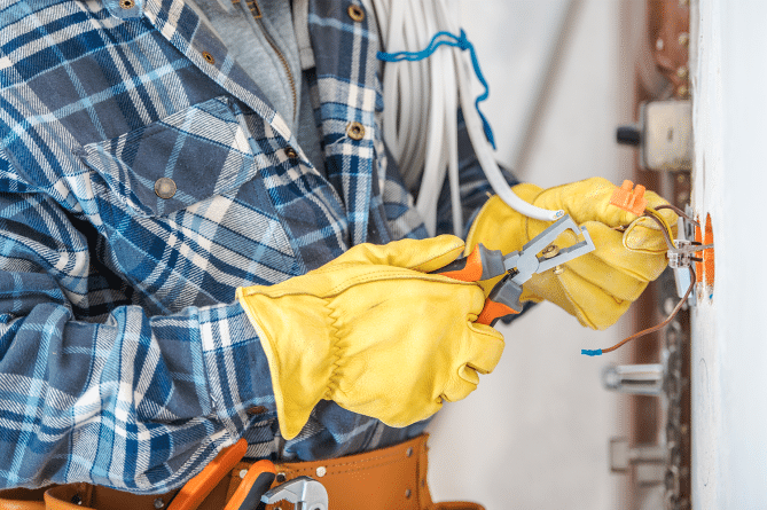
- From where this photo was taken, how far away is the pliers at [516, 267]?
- around 73.2 centimeters
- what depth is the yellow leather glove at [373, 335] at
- around 70.0 centimeters
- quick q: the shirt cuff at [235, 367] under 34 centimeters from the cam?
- no
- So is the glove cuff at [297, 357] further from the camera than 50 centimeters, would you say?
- yes
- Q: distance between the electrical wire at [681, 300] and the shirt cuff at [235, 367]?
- around 38.5 centimeters
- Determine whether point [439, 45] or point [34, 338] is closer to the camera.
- point [34, 338]
